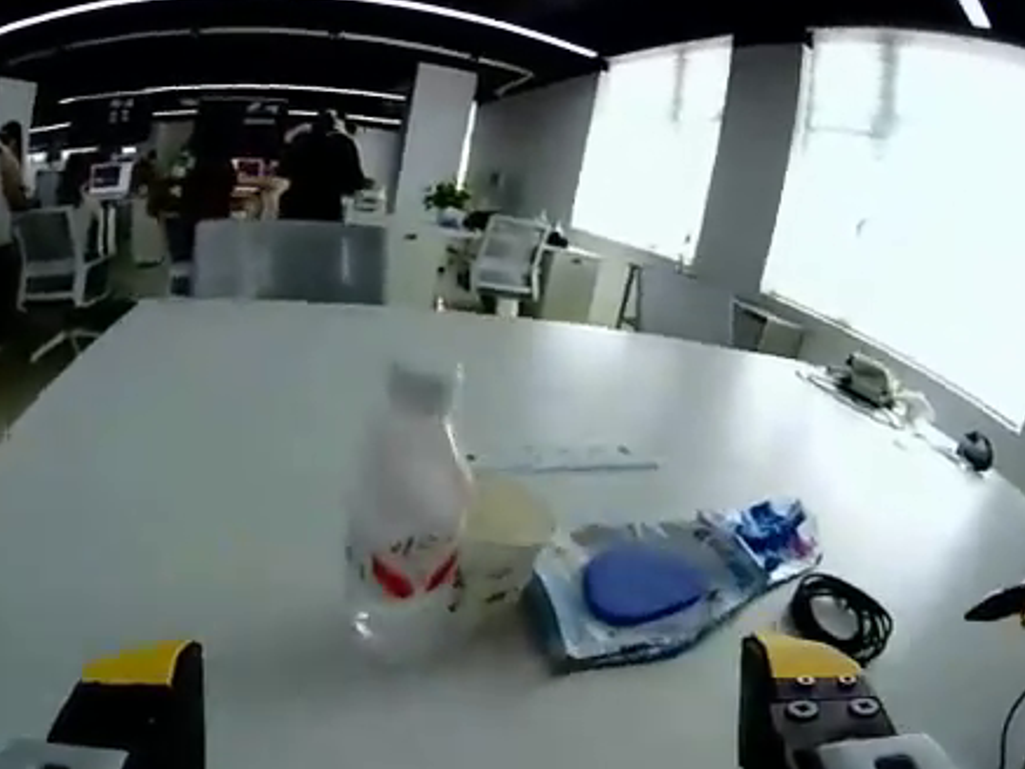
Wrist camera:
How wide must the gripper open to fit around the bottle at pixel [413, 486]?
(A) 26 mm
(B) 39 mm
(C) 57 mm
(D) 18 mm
C
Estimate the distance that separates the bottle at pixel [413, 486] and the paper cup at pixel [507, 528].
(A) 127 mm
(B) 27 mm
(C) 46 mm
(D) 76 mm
D
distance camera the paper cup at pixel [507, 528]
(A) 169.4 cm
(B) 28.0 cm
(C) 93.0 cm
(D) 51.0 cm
B
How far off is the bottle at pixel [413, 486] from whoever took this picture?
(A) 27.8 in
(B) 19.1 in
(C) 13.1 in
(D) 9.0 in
D
